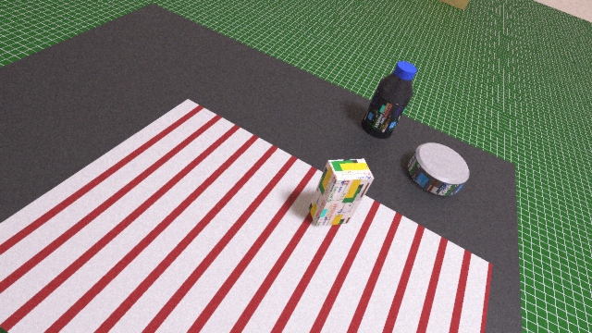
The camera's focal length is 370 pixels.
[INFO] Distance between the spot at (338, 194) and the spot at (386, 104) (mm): 216
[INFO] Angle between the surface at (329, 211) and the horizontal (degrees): 90
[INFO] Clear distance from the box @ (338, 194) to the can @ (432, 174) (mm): 137
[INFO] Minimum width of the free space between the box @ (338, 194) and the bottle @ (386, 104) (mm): 170
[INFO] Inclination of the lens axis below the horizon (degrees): 44
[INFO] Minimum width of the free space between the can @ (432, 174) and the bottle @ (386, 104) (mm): 53
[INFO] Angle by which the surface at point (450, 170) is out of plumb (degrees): 90
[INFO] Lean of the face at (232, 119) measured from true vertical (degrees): 89
